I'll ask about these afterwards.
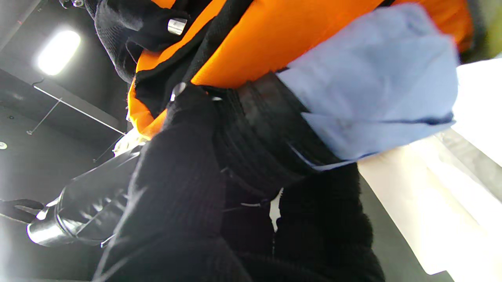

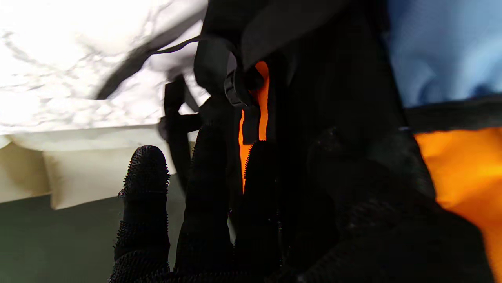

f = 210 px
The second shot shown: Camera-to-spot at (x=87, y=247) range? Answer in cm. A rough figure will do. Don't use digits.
fifty-one centimetres
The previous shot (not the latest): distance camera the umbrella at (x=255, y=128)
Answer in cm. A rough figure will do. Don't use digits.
eight centimetres
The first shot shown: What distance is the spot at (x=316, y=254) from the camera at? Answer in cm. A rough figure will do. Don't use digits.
ten centimetres
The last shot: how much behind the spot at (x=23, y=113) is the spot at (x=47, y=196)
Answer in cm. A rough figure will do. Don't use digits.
twenty-two centimetres
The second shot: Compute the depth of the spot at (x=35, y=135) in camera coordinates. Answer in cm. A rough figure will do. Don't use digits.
fifty centimetres
